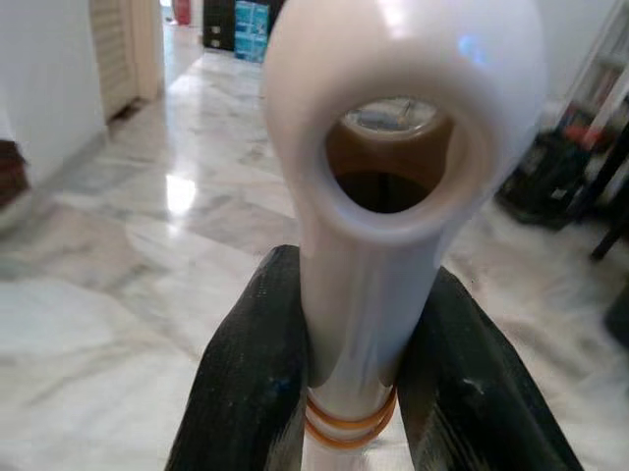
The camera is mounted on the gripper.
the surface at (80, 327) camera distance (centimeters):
94
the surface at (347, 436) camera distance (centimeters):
9
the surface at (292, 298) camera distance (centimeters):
7
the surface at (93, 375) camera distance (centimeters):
86
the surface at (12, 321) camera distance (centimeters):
93
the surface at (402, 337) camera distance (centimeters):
7
